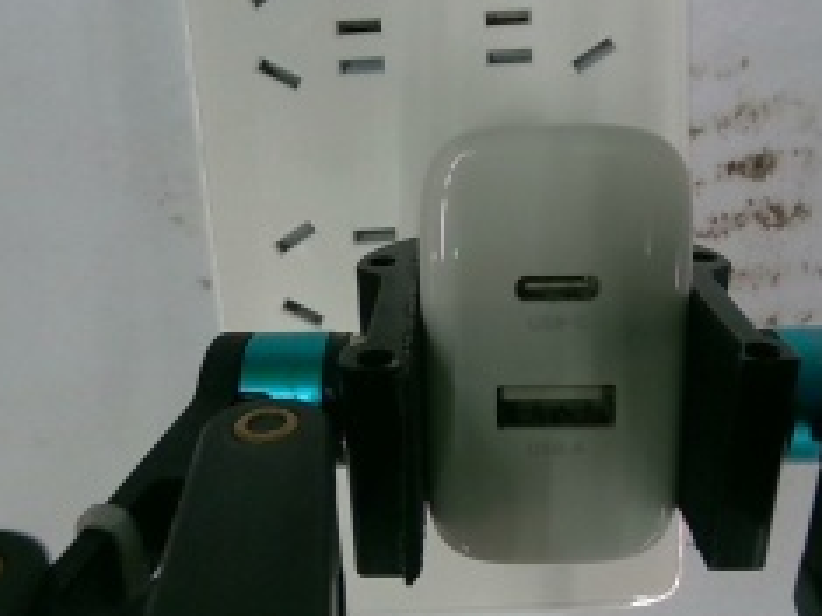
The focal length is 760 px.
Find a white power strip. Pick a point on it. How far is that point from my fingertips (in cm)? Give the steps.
Where the fingertips would meet: pixel (520, 348), depth ≈ 11.2 cm
White power strip: pixel (417, 15), depth ≈ 12.8 cm
Forward = object depth - fingertip depth = 12.8 - 11.2 = 1.6 cm
Right of the fingertips ≈ -1.6 cm
Down from the fingertips ≈ -5.5 cm
Distance = √(forward² + right² + down²) = √(1.6² + (-1.6)² + (-5.5)²) = 5.9 cm
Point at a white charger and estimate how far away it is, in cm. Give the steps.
Pixel: (557, 236)
Edges: (556, 127), (556, 561)
Size in pixels = 561 - 127 = 434 px
Actual size ≈ 5.4 cm
Depth = focal length · actual size / size in pixels = 760 · 5.4 / 434 = 9.5 cm
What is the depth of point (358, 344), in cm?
8.4
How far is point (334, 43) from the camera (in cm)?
12.9
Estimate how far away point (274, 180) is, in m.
0.13
